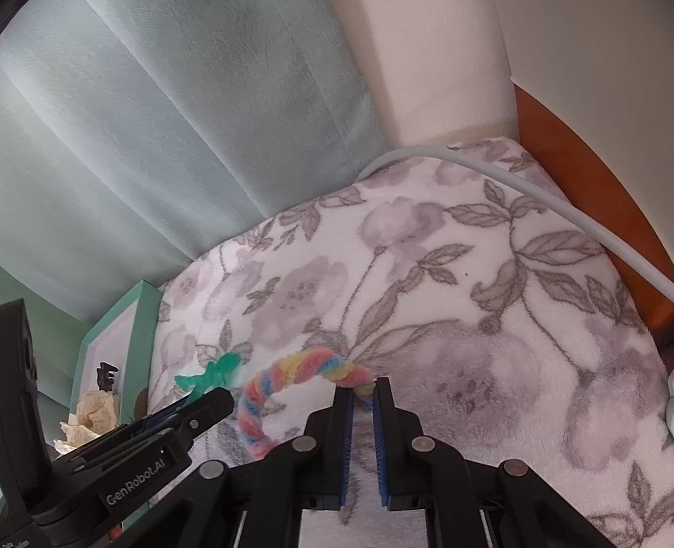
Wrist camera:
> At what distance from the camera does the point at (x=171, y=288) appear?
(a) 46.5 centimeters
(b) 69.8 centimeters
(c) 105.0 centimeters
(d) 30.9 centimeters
(d)
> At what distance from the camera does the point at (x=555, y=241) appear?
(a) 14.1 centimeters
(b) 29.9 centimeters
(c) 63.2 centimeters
(a)
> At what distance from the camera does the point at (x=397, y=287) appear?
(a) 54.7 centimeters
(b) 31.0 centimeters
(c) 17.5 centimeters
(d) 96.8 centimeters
(c)
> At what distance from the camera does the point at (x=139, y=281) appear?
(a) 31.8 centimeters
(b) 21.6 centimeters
(a)
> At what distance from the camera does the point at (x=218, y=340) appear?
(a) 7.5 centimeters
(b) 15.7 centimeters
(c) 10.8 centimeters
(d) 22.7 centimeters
(d)
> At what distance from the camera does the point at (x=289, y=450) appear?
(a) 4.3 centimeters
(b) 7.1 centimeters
(b)
